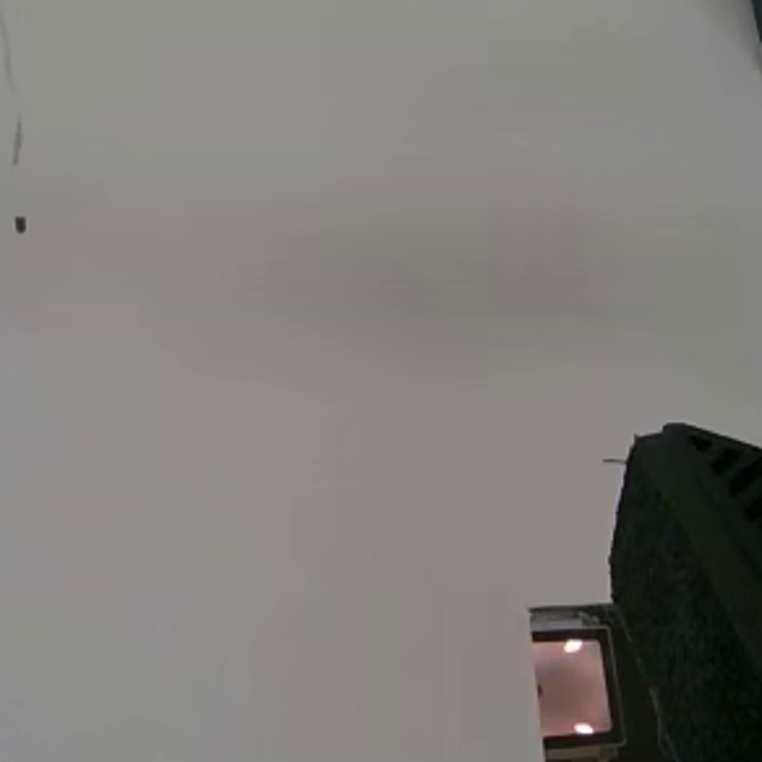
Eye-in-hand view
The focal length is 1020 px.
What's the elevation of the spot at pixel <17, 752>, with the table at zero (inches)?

0.0 in

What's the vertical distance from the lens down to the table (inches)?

14.3 in

